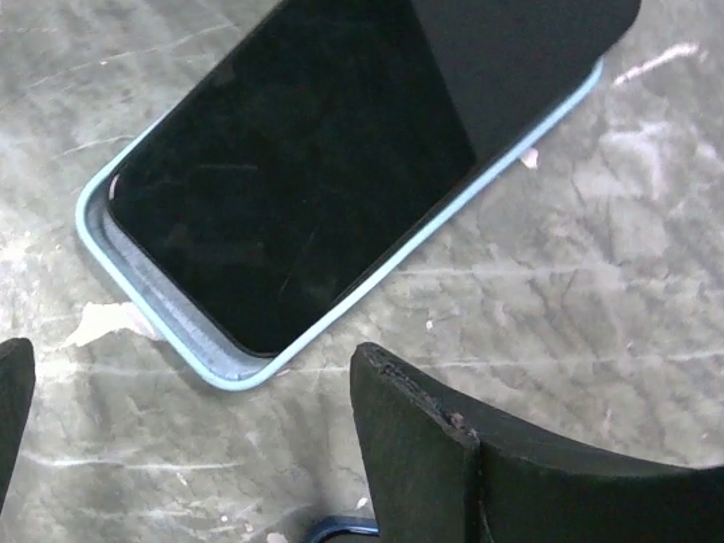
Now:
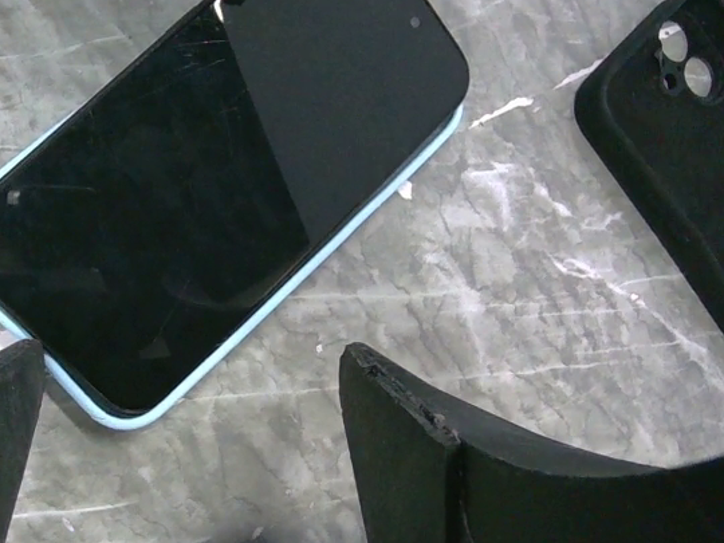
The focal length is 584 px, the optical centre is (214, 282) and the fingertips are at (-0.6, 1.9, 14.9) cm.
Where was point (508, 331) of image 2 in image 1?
[657, 311]
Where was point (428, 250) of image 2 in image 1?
[556, 222]
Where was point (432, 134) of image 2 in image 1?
[565, 94]
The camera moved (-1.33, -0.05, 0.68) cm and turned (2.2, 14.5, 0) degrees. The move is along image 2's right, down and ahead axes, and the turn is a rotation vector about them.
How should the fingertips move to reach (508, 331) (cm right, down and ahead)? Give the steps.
Same point in image 1: (657, 311)
Lens distortion: small
Without the rotation = (657, 311) rotated by (-2.2, -14.5, 0) degrees = (459, 328)
Shift in x = 459 - 508 = -49 px
Pixels from centre = 459 - 214 = 245 px
Depth = (focal length * move right - pixels from centre * move ahead) / shift = (584 * (-1.33) - 245 * 0.68) / (-49) = (-776.72 - 166.6) / (-49) = -943.32 / (-49) = 19.3 cm
Right of the camera = (x - centre x) * depth / focal length = (508 - 214) * 19.3 / 584 = 9.7 cm
Down from the camera = (y - centre y) * depth / focal length = (331 - 282) * 19.3 / 584 = 1.6 cm
From the fingertips = (right, down, depth) - fingertips = (9.7, 1.6, 19.3) - (-0.6, 1.9, 14.9) = (10.3, -0.3, 4.4) cm
Is that point where the fingertips would close? no
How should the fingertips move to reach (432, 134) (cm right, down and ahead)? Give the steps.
Same point in image 1: (565, 94)
Lens distortion: small
Without the rotation = (565, 94) rotated by (-2.2, -14.5, 0) degrees = (385, 137)
Shift in x = 385 - 432 = -47 px
Pixels from centre = 385 - 214 = 171 px
Depth = (focal length * move right - pixels from centre * move ahead) / shift = (584 * (-1.33) - 171 * 0.68) / (-47) = (-776.72 - 116.28) / (-47) = -893 / (-47) = 19.0 cm
Right of the camera = (x - centre x) * depth / focal length = (432 - 214) * 19.0 / 584 = 7.1 cm
Down from the camera = (y - centre y) * depth / focal length = (134 - 282) * 19.0 / 584 = -4.8 cm
From the fingertips = (right, down, depth) - fingertips = (7.1, -4.8, 19.0) - (-0.6, 1.9, 14.9) = (7.7, -6.7, 4.1) cm
Is that point where the fingertips would close? no
